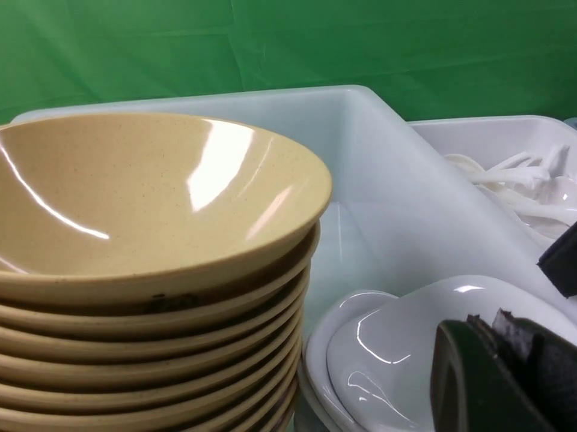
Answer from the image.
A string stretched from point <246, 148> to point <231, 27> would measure 319 millimeters.
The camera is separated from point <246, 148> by 357 millimeters.
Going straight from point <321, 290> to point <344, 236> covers 112 millimeters.
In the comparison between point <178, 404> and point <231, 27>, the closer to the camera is point <178, 404>.
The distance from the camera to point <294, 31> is 635 millimeters.
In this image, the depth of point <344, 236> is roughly 637 millimeters.
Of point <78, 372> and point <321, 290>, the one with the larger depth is point <321, 290>.
